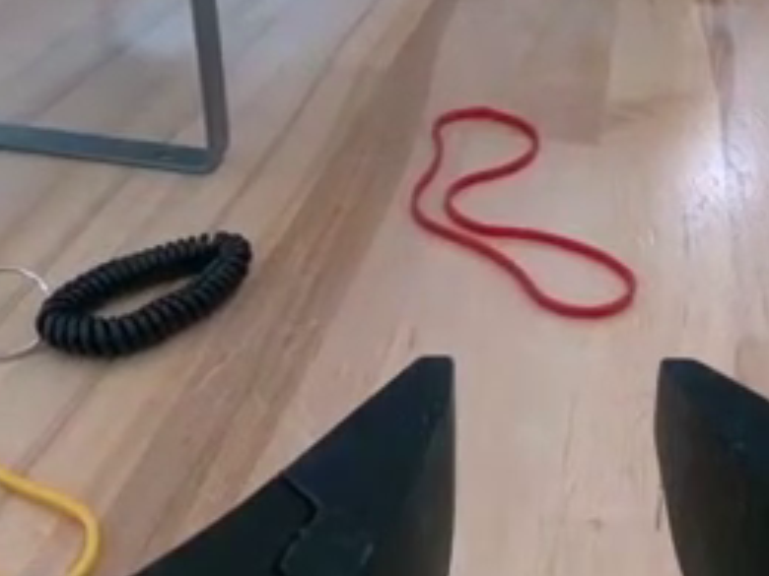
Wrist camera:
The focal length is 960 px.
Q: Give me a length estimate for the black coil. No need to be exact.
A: 58 mm
